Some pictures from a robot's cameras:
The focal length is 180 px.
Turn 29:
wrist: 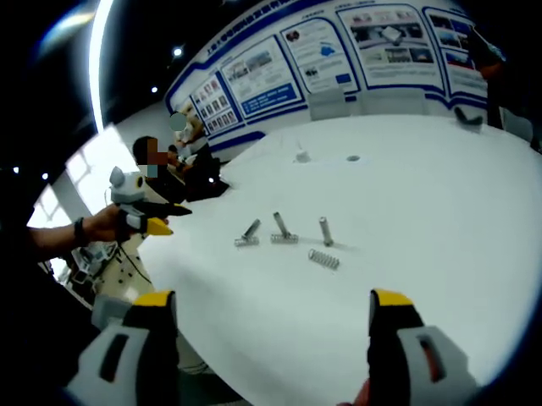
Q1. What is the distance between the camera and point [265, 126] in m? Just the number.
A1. 2.60

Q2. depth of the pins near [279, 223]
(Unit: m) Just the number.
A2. 0.32

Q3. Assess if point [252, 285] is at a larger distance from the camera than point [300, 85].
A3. no

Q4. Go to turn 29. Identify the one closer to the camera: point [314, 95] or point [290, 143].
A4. point [290, 143]

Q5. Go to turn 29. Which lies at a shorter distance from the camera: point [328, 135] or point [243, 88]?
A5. point [328, 135]

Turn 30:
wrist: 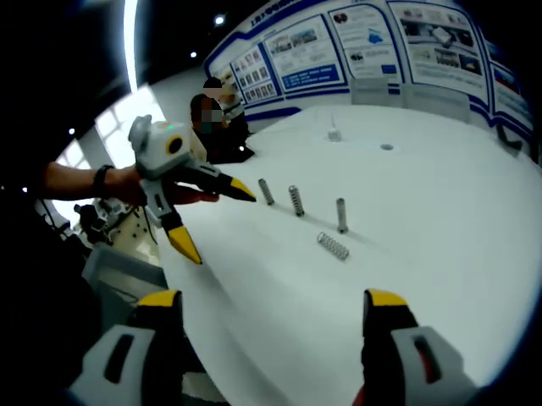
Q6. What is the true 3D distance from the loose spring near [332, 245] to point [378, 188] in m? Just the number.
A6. 0.16

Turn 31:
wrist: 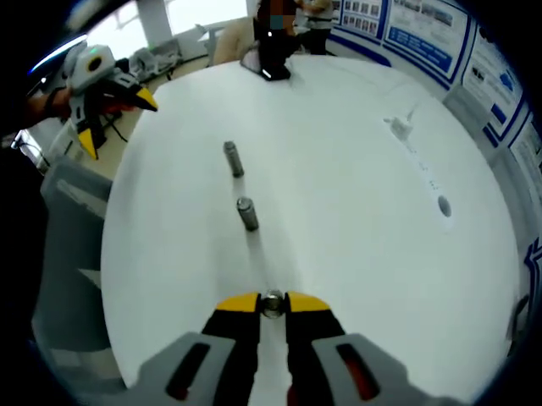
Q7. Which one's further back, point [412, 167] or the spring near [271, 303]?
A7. point [412, 167]

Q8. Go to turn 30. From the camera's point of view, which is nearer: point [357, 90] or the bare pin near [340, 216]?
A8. bare pin near [340, 216]

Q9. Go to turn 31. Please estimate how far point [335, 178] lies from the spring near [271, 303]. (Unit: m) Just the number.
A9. 0.18

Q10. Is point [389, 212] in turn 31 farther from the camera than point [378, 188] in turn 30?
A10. no

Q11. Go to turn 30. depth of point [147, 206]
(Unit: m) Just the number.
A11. 0.17

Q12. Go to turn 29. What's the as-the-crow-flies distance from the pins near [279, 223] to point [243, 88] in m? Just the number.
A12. 2.75

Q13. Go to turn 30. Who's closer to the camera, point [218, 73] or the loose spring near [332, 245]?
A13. loose spring near [332, 245]

